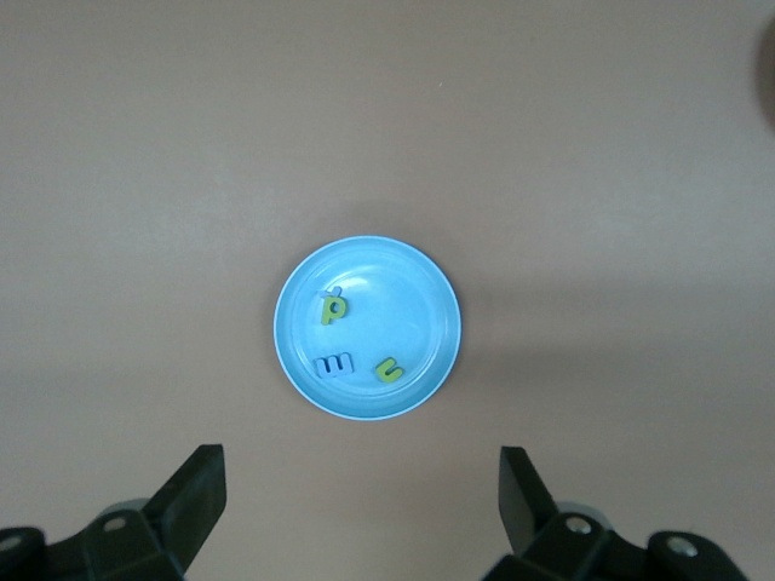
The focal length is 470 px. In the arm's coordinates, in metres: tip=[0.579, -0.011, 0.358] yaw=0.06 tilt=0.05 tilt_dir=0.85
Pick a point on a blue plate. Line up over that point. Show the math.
Blue plate: at (367, 315)
Going straight down, the gripper lands at: (370, 335)
Error right in the picture ≈ -0.003 m
Error up in the picture ≈ 0.022 m
Picture right, in the arm's axes = (cos(yaw), sin(yaw)) = (cos(0.06), sin(0.06)) = (0.998, 0.060)
Picture up, in the arm's axes = (-sin(yaw), cos(yaw)) = (-0.060, 0.998)
Move = error right * picture right + error up * picture up = -0.003 * (0.998, 0.060) + 0.022 * (-0.060, 0.998) = (-0.004, 0.022) m
Target = tip + move = (0.579, -0.011) + (-0.004, 0.022) = (0.575, 0.011) m
Distance to move = sqrt((-0.004)^2 + 0.022^2) = 0.022 m
Lined up before the move (within 0.02 m)? 0.022 >= 0.02, so no
